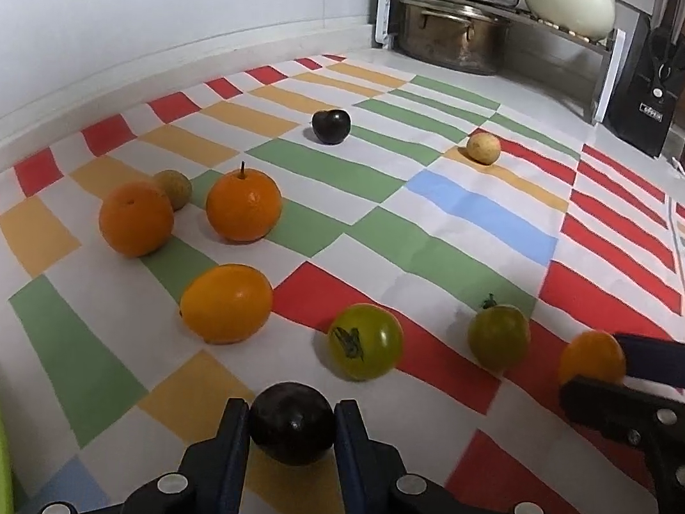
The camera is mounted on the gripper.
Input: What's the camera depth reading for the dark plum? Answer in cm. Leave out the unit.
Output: 11.2
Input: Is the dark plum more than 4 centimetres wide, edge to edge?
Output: no
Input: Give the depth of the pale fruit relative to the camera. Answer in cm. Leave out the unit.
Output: 26.8
